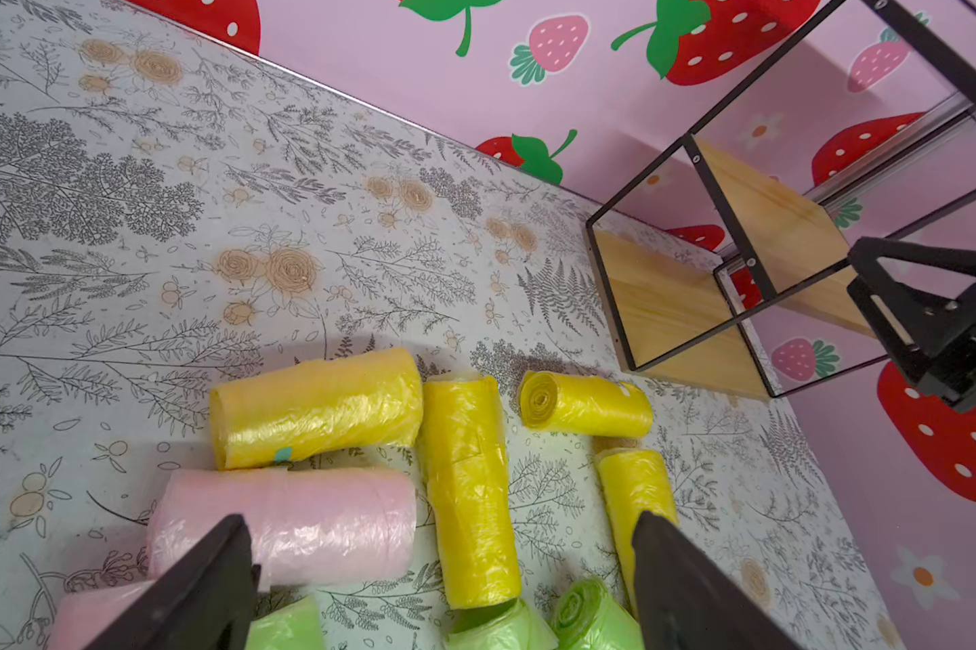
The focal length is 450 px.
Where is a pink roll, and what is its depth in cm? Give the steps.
Location: (288, 523)
Endpoints: (147, 530), (415, 530)
Size in the image = 415 - 147 = 268 px
Physical size ≈ 13.7 cm
Distance from the camera = focal length * physical size / size in the image = 450 * 13.7 / 268 = 23.0 cm
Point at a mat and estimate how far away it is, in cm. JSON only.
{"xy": [28, 166], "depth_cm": 31.3}
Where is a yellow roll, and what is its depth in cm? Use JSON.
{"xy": [469, 484], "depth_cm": 30.2}
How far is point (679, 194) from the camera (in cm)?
68.8
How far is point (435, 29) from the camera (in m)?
0.49
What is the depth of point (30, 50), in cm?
35.9
